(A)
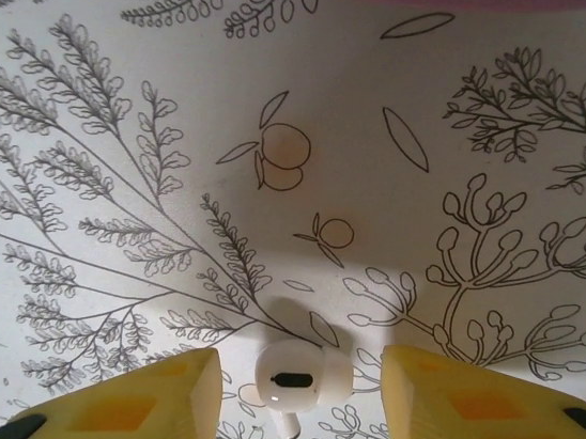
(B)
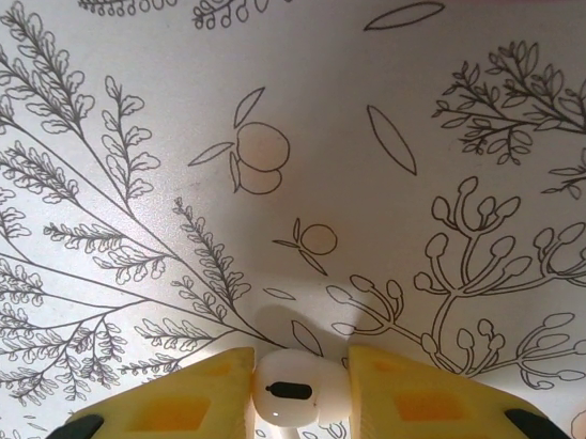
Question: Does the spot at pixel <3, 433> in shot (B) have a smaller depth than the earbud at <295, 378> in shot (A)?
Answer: No

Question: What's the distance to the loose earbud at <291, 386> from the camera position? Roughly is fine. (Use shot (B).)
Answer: 81 millimetres

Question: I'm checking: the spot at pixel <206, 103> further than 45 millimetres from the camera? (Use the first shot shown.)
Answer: Yes

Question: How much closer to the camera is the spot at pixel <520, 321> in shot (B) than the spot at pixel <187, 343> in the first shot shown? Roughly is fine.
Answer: 24 millimetres

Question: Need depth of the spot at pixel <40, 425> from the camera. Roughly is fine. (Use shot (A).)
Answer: 62 millimetres

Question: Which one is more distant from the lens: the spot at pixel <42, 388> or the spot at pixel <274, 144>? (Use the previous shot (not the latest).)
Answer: The spot at pixel <42, 388>

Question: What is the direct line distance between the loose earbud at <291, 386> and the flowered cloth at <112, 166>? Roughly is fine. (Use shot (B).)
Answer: 54 millimetres

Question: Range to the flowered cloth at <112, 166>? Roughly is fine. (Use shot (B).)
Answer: 77 millimetres

